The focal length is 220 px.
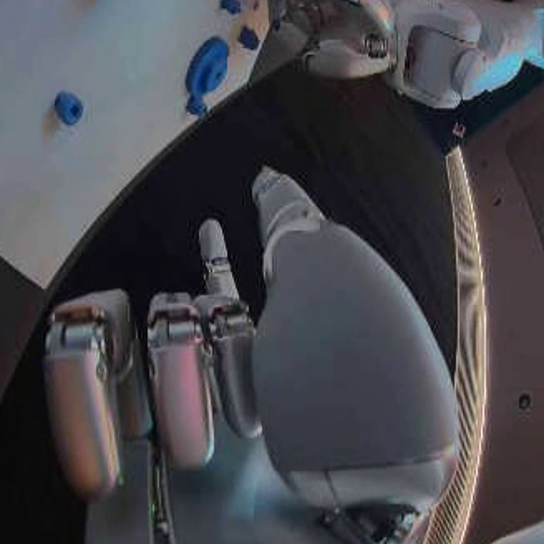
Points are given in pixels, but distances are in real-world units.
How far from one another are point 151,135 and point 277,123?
2.599 feet

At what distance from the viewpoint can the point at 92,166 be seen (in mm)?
146

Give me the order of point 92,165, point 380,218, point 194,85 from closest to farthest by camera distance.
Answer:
point 92,165 → point 194,85 → point 380,218

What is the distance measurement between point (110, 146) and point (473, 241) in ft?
6.961

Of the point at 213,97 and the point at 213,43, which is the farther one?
the point at 213,97

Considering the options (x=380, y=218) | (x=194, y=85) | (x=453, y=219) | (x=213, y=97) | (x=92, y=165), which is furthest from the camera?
(x=453, y=219)

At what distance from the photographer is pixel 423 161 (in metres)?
1.573

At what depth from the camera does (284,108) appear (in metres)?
0.924

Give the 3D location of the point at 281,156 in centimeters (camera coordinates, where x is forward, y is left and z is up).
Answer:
(83.7, -3.5, 36.6)

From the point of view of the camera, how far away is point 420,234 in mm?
1230

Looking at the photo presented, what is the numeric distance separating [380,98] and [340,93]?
23.46 inches

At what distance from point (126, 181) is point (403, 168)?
164.9 cm

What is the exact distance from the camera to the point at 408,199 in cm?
126.0

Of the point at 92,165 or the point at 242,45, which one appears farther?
the point at 242,45

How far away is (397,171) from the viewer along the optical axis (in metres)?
1.277

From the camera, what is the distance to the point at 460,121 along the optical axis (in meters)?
1.723

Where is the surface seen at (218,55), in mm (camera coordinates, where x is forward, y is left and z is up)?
(193, 59, 187)

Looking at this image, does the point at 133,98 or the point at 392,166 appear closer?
the point at 133,98

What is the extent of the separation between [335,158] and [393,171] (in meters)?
0.545

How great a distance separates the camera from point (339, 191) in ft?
3.147

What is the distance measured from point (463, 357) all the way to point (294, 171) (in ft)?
4.629

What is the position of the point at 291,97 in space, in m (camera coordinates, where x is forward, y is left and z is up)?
(0.971, -0.092, 0.692)

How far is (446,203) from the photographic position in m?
1.606
